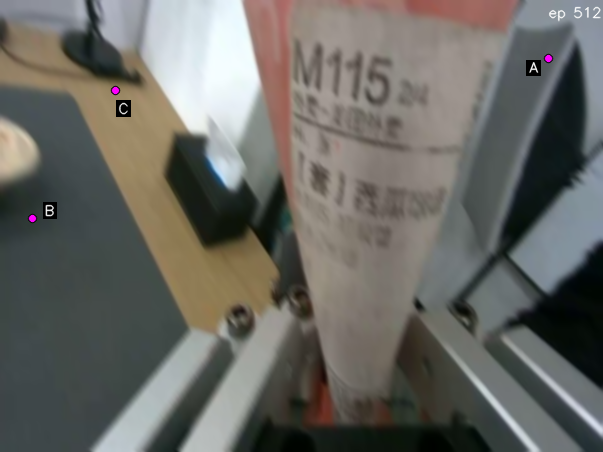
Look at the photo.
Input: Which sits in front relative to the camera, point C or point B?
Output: point B
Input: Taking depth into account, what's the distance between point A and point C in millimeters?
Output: 1401
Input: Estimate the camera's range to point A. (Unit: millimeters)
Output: 1087
